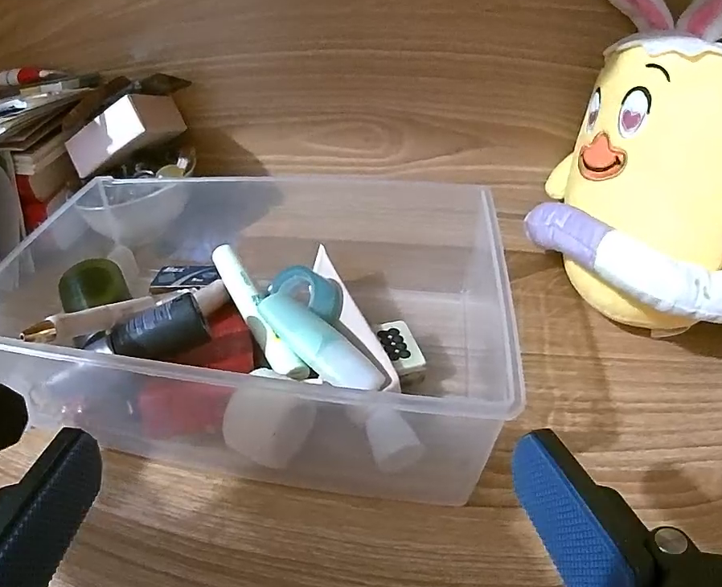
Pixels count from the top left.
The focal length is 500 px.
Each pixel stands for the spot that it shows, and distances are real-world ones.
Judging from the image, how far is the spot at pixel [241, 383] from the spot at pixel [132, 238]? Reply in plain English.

About 21.5 centimeters apart.

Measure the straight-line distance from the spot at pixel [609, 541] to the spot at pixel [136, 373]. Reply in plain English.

Estimated: 16.1 centimeters.

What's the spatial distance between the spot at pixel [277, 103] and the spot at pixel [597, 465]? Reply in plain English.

Roughly 33.4 centimeters in a straight line.

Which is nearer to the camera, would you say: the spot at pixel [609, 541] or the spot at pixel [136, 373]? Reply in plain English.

That's the spot at pixel [609, 541].

